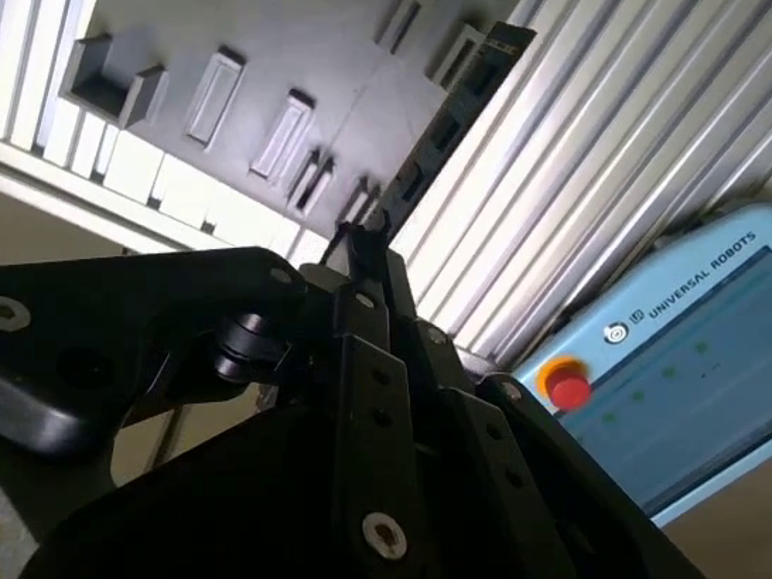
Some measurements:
Q: The red button at pixel x=569, y=388 — how wide is it in reality? In cm, please. Leave out the unit.
A: 2.9
Q: Where along the depth axis is the red button at pixel x=569, y=388, counting from the camera? In cm, please. Leave out the unit.
A: 38.2
